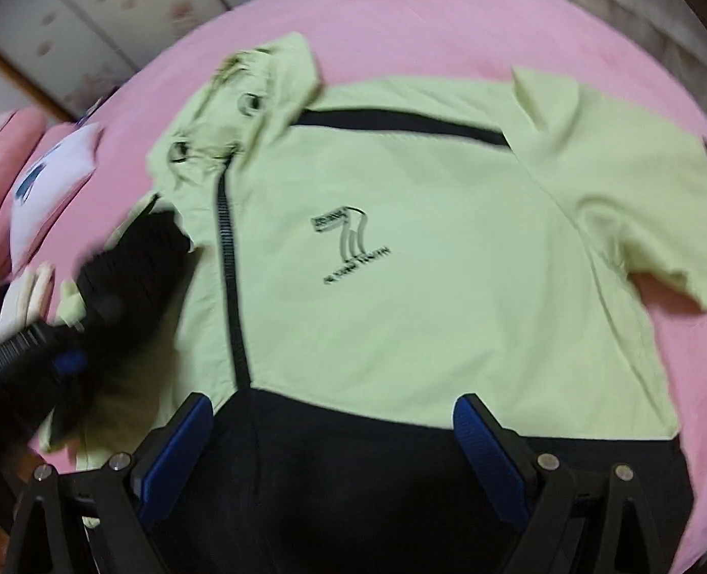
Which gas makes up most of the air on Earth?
Nitrogen
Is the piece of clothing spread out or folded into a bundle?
Mostly spread out flat
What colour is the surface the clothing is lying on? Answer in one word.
Pink
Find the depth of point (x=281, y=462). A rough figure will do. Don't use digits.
seventeen centimetres
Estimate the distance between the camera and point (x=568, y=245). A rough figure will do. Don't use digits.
seventeen centimetres
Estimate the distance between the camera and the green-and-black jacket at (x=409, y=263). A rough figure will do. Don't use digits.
twenty-one centimetres
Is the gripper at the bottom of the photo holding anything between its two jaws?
No, its jaws are open with nothing gripped between them.
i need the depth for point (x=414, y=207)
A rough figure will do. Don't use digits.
twenty-two centimetres
